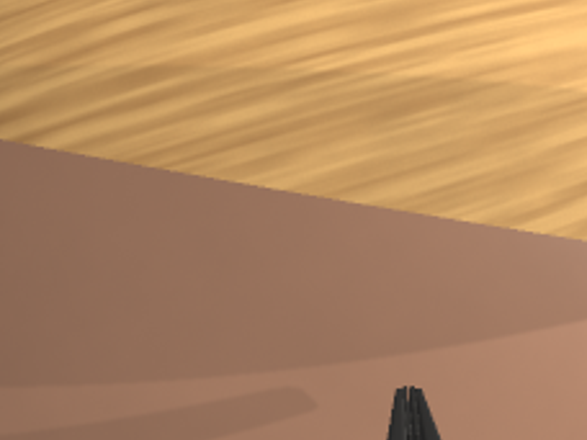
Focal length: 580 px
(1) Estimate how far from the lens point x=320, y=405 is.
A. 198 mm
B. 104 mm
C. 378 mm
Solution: A
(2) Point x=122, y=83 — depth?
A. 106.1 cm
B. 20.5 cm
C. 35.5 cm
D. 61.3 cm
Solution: B
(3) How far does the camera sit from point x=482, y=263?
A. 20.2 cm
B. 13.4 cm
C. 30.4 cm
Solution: A
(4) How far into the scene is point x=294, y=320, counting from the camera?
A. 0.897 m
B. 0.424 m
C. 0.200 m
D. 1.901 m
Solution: C
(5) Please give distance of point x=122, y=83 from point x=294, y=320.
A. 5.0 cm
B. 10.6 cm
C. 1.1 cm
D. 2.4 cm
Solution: B
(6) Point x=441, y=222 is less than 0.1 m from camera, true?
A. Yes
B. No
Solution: B
